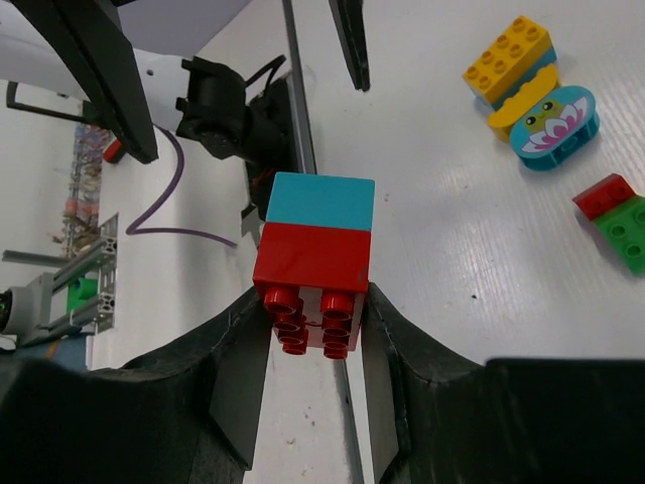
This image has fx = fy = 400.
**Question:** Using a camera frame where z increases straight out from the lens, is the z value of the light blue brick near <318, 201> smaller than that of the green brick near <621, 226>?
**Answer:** Yes.

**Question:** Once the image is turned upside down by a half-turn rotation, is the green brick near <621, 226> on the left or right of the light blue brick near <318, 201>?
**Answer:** Left.

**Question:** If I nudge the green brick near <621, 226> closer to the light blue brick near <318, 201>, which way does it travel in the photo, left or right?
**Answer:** Left.

